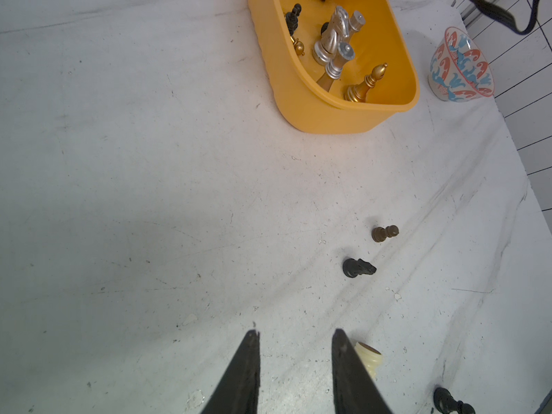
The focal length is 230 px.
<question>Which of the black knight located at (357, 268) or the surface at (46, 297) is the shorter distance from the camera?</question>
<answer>surface at (46, 297)</answer>
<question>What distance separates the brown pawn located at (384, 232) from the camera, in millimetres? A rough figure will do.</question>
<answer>241</answer>
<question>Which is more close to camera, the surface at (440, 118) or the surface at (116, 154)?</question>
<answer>surface at (116, 154)</answer>
